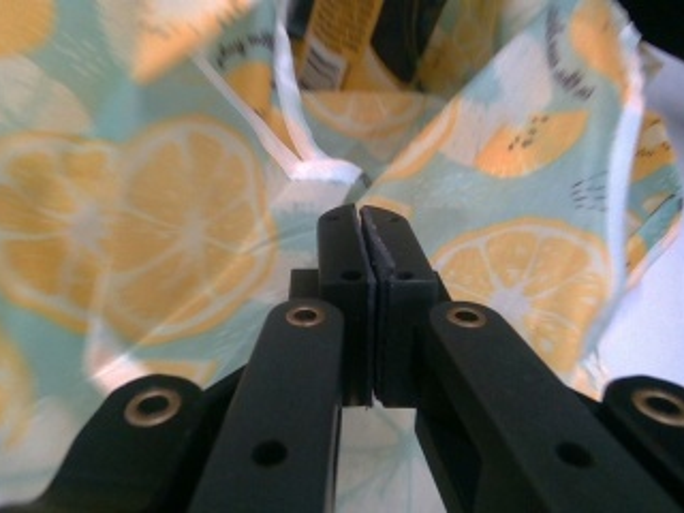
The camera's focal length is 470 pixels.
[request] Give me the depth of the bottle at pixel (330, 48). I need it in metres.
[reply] 0.160
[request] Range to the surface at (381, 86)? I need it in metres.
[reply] 0.169
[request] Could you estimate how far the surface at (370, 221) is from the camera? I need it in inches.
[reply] 4.4
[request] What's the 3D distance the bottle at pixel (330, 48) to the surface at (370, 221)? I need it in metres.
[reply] 0.081
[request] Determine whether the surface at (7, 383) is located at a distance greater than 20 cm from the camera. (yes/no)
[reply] no
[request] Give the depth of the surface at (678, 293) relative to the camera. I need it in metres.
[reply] 0.214
